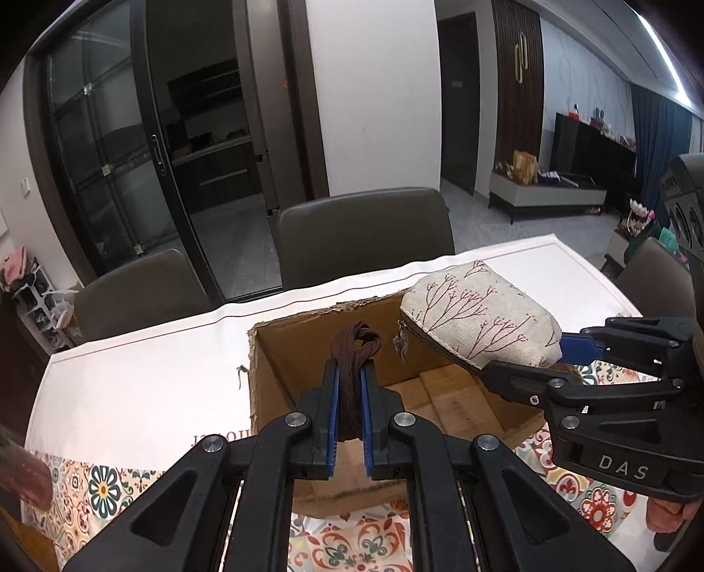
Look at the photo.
Compare the depth of the pouch at (479, 321) and the spot at pixel (496, 157); which is closer to the camera?
the pouch at (479, 321)
Compare the depth of the spot at pixel (280, 404) and the spot at pixel (439, 436); which is closer to the camera?
the spot at pixel (439, 436)
Compare the depth of the spot at pixel (529, 150) and the spot at pixel (123, 333); which is closer to the camera?
the spot at pixel (123, 333)
